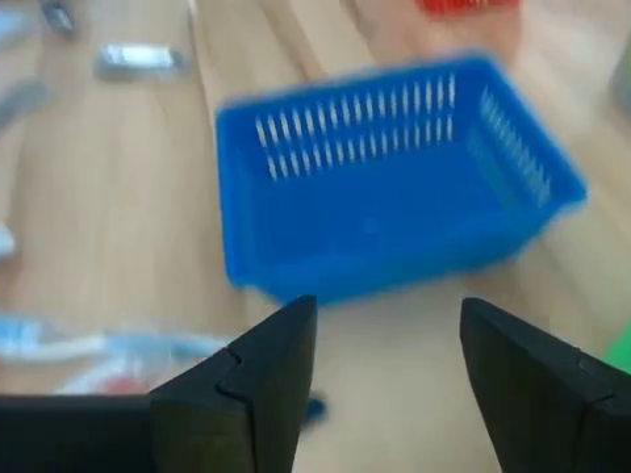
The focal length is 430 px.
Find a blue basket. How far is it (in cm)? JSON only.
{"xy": [396, 172], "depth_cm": 26.5}
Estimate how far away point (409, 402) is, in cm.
19.0
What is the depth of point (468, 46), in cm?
33.9
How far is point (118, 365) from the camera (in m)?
0.209
